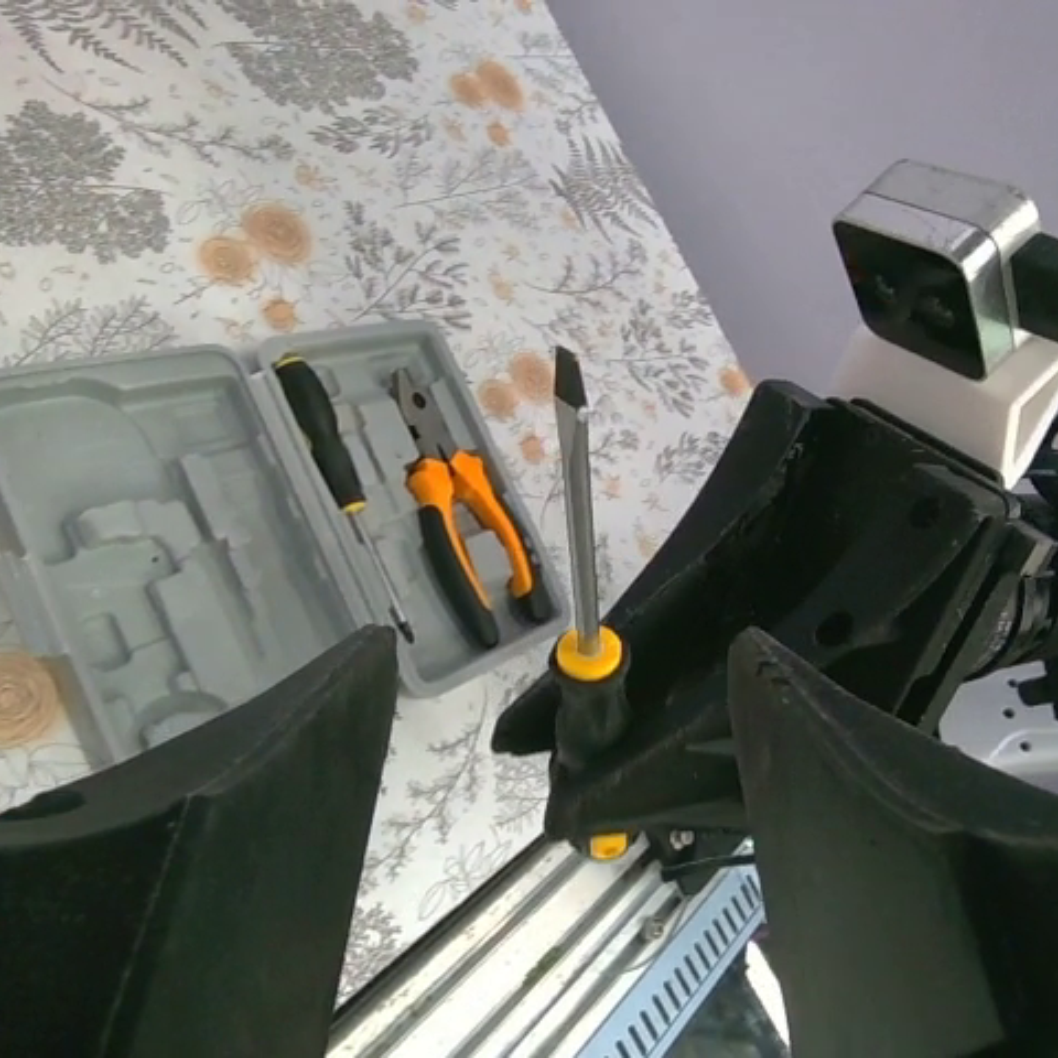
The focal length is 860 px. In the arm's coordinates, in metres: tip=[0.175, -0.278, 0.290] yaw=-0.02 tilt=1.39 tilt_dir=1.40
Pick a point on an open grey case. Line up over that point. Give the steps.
Open grey case: at (113, 530)
Going straight down, the gripper lands at: (126, 823)
Gap right in the image ≈ -0.035 m
Gap up in the image ≈ 0.112 m
Image right, in the arm's axes = (cos(yaw), sin(yaw)) = (cos(-0.02), sin(-0.02)) = (1.000, -0.020)
Image up, in the arm's axes = (-sin(yaw), cos(yaw)) = (0.020, 1.000)
Move = gap right × image right + gap up × image up = -0.035 × (1.000, -0.020) + 0.112 × (0.020, 1.000) = (-0.033, 0.113) m
New position = tip + move = (0.175, -0.278) + (-0.033, 0.113) = (0.142, -0.165) m
Distance to move = √((-0.033)² + 0.113²) = 0.118 m
Already lined up (within 0.02 m)? 0.118 ≥ 0.02, so no
